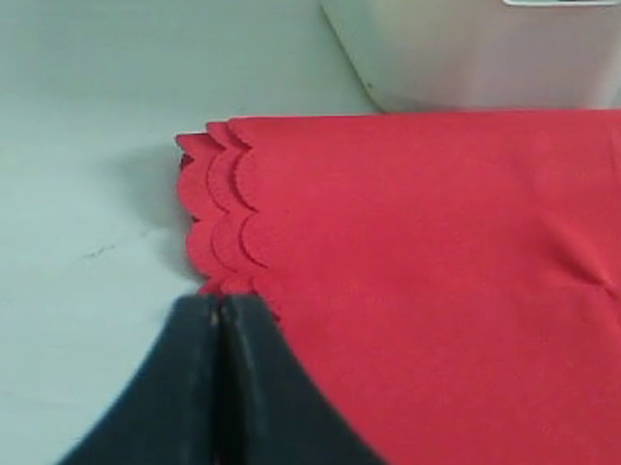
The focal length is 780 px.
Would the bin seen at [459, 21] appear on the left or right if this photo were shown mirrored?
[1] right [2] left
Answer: 2
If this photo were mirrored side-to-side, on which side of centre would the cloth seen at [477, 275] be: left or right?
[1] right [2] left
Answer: 2
